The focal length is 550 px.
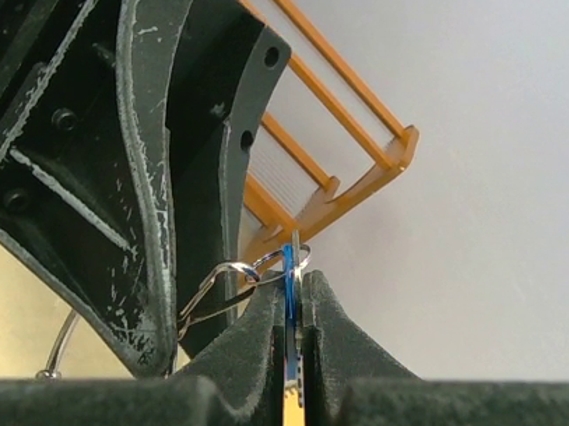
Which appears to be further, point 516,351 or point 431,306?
point 431,306

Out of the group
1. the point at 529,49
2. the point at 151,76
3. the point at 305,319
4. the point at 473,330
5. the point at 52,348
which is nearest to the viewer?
the point at 305,319

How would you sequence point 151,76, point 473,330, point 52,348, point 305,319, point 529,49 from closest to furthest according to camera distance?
point 305,319
point 151,76
point 52,348
point 529,49
point 473,330

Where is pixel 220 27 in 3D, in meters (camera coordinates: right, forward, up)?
(-0.022, 0.192, 0.064)

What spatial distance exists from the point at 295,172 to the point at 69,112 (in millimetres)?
545

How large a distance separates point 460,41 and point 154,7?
0.583 metres

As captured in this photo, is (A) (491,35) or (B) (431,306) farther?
(B) (431,306)

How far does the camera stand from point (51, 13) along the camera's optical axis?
6.56 inches

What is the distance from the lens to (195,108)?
193mm

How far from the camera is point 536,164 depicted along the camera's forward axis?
618 millimetres

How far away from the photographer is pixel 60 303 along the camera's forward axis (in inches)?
21.70

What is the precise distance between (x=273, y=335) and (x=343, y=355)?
0.59 inches

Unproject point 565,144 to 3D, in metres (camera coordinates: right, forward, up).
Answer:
(0.312, 0.600, 0.076)

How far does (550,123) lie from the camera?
60.7 cm

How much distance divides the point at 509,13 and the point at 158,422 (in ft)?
2.283

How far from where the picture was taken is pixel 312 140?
0.770 meters

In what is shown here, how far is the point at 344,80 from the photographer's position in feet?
1.962

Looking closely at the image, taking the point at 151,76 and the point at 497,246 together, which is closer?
the point at 151,76

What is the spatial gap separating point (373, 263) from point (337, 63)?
0.283 metres

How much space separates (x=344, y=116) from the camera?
0.524m

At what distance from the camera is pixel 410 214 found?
2.335 ft

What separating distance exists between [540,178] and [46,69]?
0.581 m

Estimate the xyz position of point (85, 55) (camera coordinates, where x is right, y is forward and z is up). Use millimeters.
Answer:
(-58, 162, 46)
